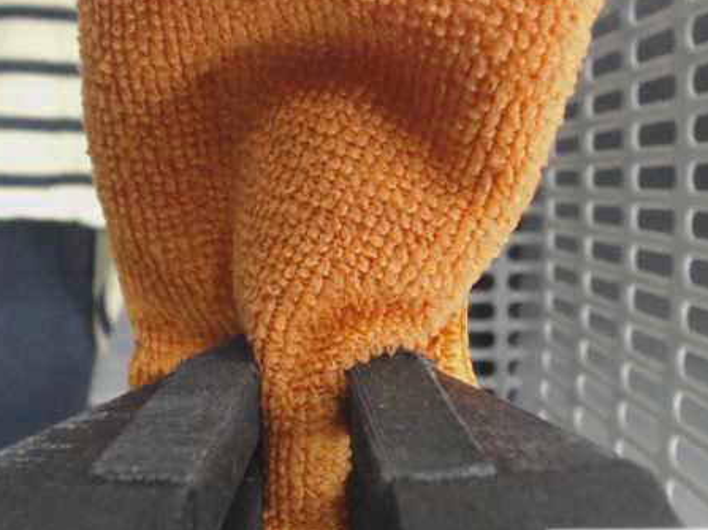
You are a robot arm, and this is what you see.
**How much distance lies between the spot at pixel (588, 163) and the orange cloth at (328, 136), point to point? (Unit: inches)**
~12.2 inches

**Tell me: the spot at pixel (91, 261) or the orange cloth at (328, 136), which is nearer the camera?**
The orange cloth at (328, 136)

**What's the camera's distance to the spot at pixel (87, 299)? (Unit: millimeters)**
~373 millimeters

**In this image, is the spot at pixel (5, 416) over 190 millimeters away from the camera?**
Yes

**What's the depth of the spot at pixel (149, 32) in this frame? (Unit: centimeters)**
~13.0 centimeters

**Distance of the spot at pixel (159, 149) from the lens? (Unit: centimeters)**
~14.0 centimeters

